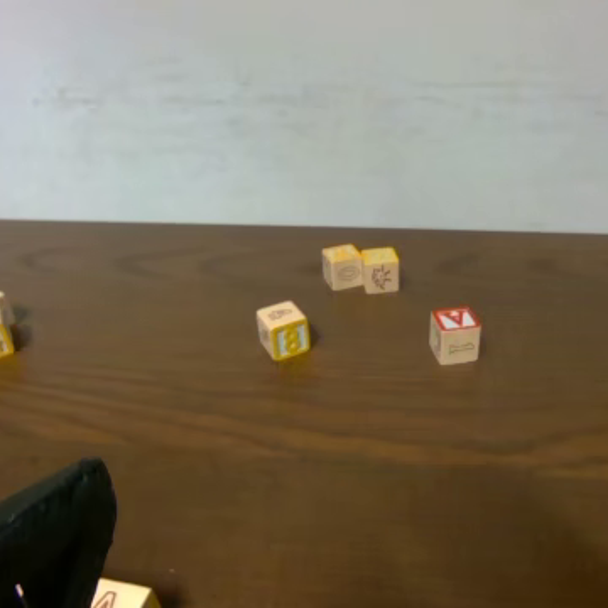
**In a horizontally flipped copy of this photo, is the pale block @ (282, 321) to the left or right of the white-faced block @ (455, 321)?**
right

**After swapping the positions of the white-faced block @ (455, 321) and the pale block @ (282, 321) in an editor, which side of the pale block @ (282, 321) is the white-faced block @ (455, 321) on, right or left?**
left

